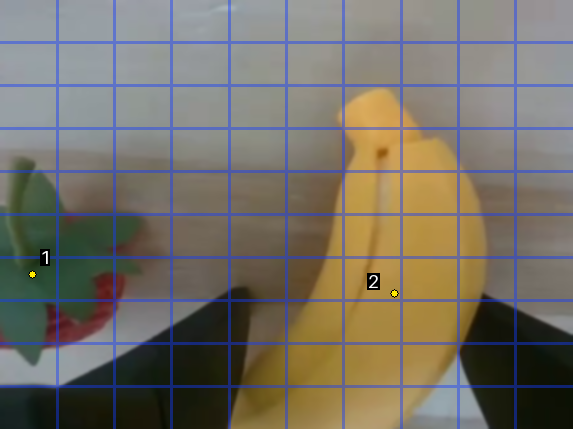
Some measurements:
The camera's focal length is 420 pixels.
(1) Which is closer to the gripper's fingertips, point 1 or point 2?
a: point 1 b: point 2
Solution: b
